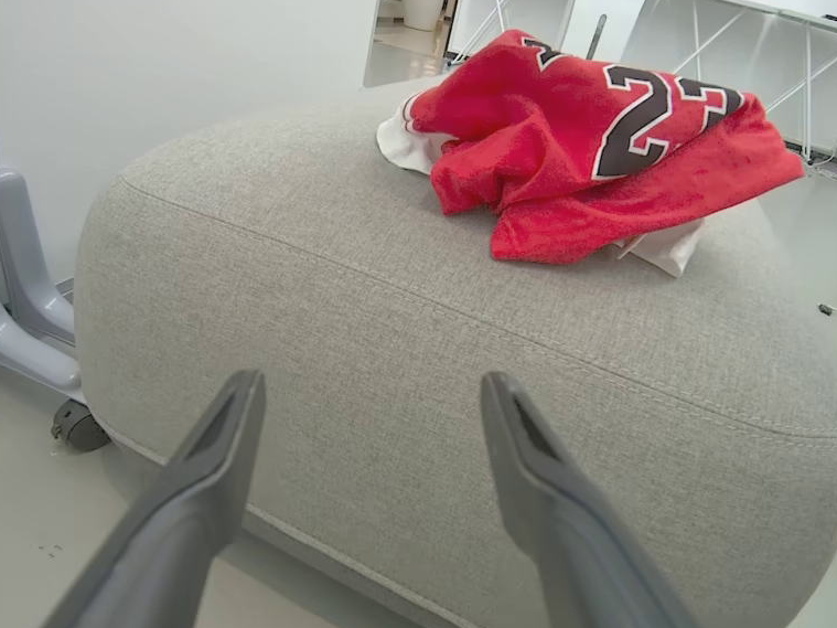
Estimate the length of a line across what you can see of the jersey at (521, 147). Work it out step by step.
Real size ~ 21.6 cm
Opposite edges: (395, 113), (732, 206)
Size in the image = sqrt((732 - 395)**2 + (206 - 113)**2) = 350 px
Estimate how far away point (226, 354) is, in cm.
34.7
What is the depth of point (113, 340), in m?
0.399
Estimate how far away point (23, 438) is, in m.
0.560
